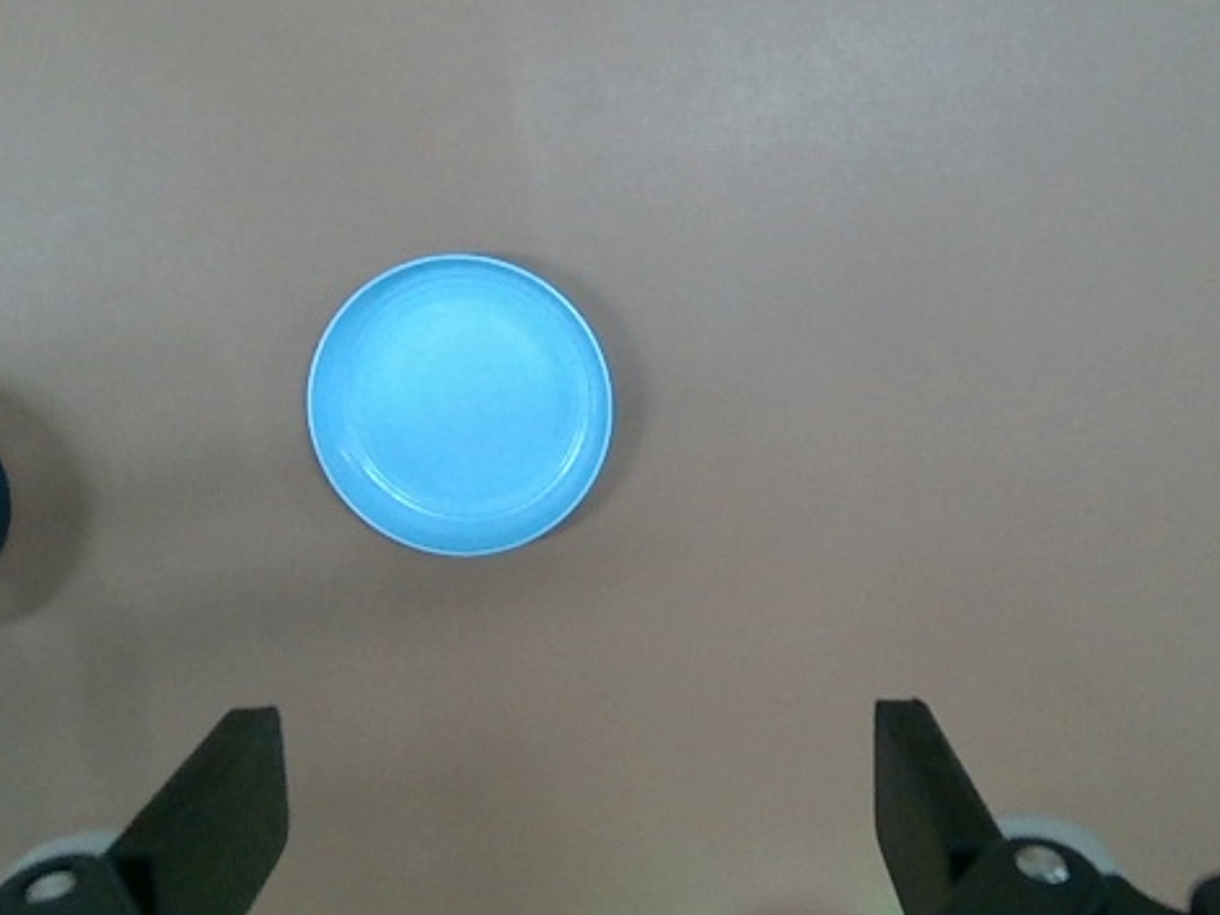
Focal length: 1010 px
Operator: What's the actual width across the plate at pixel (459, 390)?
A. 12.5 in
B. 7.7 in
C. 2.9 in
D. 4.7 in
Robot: B.
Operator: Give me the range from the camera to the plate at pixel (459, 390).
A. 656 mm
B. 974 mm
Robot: A.
